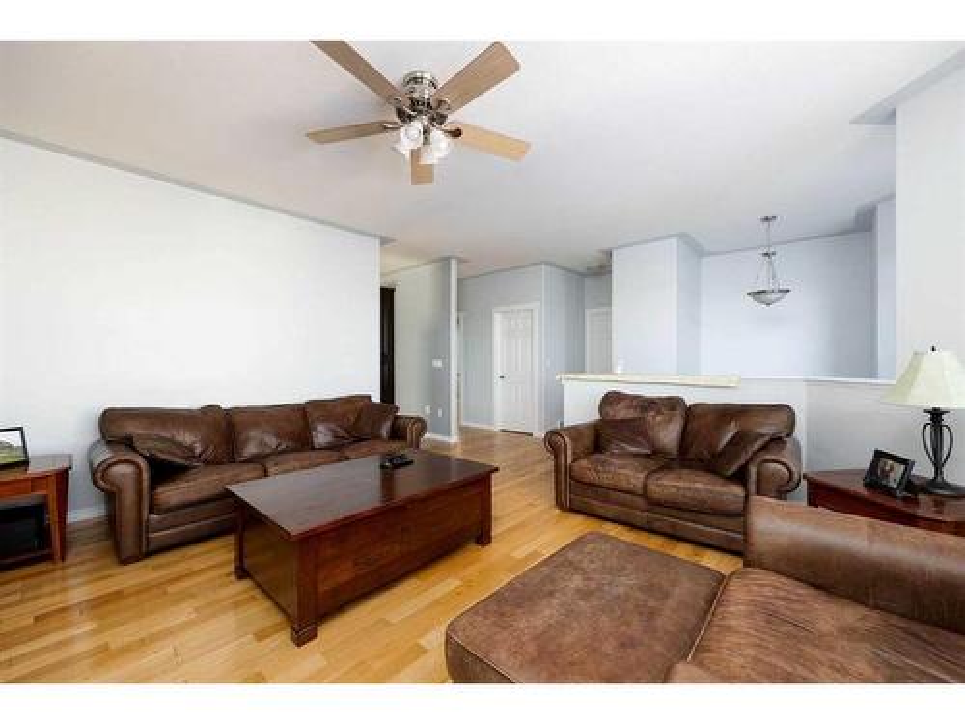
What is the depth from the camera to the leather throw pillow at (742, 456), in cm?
239.8
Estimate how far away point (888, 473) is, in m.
1.771
